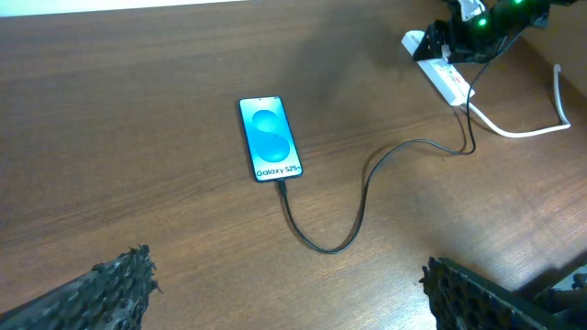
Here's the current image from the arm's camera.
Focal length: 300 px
left or right for the charger seen at <331, 252>
right

Along the direction of approach, how far does the charger seen at <331, 252> lie ahead of the tips?
9.9 inches

